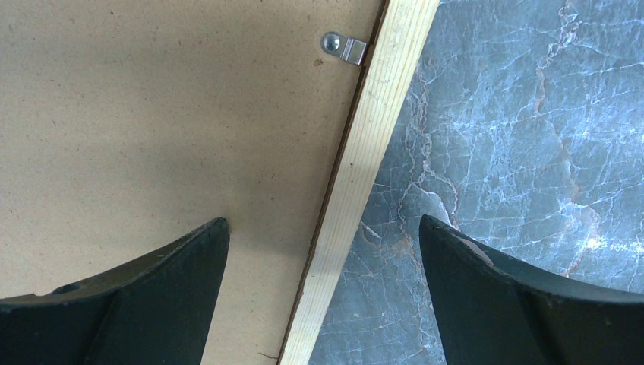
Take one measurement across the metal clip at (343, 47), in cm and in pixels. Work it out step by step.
True size ≈ 1.6 cm
Edges: (321, 40), (363, 54)
Size in the image = √((363 − 321)² + (54 − 40)²) = 44 px
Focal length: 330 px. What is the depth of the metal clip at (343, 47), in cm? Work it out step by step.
Distance from the camera = focal length × true size / size in the image = 330 × 1.6 / 44 = 12.0 cm
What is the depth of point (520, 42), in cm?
12.0
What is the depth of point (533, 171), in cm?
14.3
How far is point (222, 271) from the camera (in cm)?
13.9
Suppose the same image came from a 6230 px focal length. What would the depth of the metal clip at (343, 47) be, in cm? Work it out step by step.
Distance from the camera = focal length × true size / size in the image = 6230 × 1.6 / 44 = 226.5 cm
